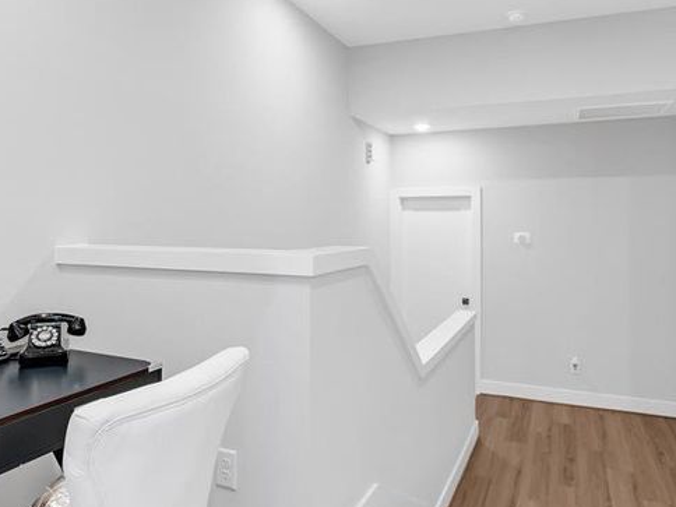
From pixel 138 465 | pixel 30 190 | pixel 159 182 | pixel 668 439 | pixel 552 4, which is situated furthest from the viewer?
pixel 668 439

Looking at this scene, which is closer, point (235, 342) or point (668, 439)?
point (235, 342)

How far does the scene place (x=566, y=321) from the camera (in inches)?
204

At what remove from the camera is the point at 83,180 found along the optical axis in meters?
2.22

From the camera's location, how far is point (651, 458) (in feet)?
13.4

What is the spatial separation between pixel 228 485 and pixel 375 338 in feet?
2.41

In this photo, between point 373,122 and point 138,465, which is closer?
point 138,465

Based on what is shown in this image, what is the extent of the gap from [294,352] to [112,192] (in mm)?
1177

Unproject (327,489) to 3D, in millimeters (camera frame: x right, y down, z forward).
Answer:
(-35, 756, 1824)

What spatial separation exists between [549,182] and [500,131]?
2.10 ft

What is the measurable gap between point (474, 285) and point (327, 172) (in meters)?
2.00

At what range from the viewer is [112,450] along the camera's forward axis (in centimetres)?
83

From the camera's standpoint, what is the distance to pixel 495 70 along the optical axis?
419cm

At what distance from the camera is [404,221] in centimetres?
585

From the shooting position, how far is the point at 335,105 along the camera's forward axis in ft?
14.7

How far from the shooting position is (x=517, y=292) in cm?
537

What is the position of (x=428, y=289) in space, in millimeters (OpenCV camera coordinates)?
(899, 367, 5789)

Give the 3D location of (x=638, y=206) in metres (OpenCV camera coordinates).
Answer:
(2.52, -0.40, 4.91)

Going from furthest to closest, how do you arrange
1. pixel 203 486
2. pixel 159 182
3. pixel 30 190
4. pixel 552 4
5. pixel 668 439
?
pixel 668 439
pixel 552 4
pixel 159 182
pixel 30 190
pixel 203 486

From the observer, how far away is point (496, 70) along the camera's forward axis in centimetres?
419

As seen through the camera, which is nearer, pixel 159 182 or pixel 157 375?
pixel 157 375

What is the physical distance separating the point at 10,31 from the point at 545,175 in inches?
174

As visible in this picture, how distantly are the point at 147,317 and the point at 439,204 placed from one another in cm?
416
